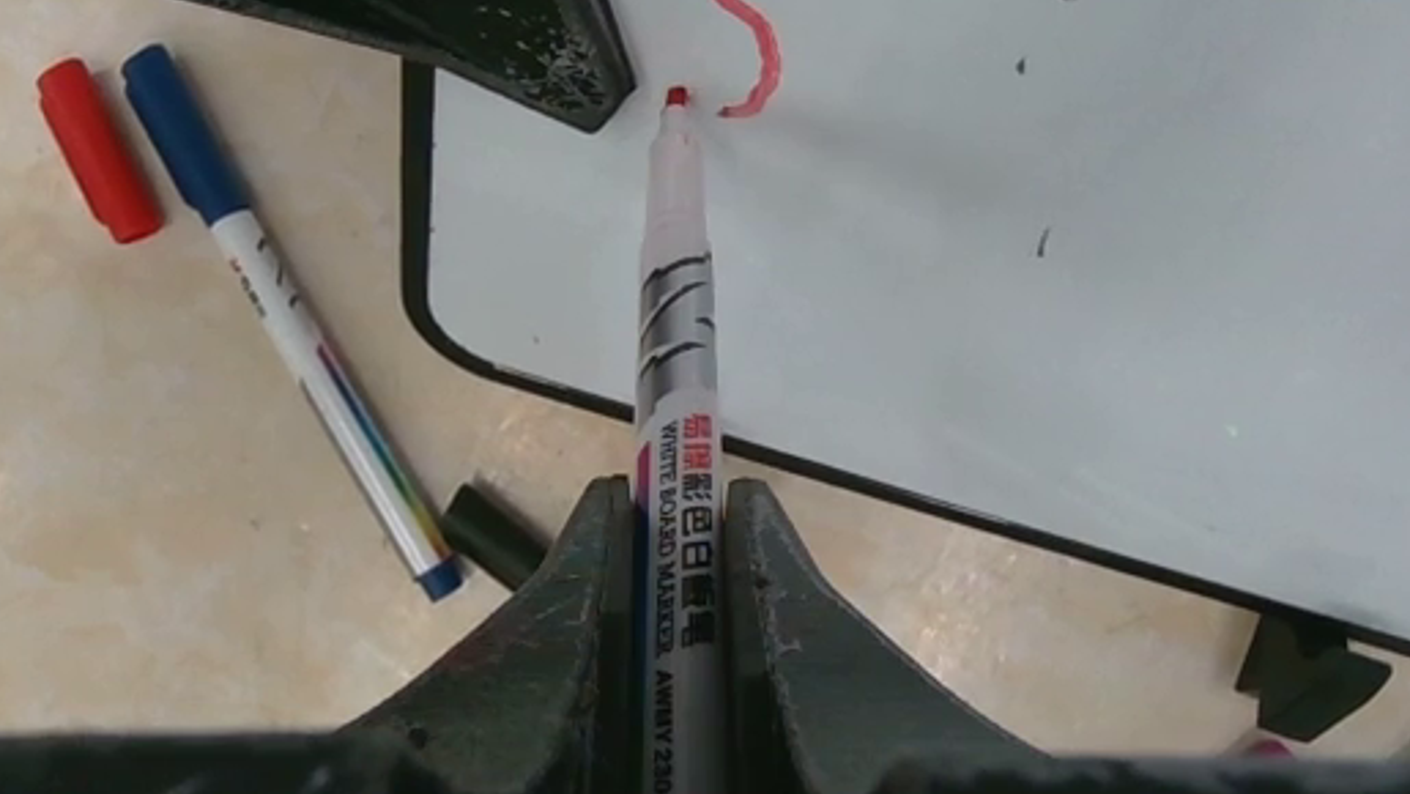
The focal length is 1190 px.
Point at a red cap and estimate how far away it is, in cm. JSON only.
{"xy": [99, 149], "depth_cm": 26.7}
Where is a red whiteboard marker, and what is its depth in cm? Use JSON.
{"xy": [674, 360], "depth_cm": 14.4}
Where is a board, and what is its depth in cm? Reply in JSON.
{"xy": [1206, 223], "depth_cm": 18.5}
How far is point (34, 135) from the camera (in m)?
0.28
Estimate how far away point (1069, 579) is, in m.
0.28
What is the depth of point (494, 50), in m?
0.17
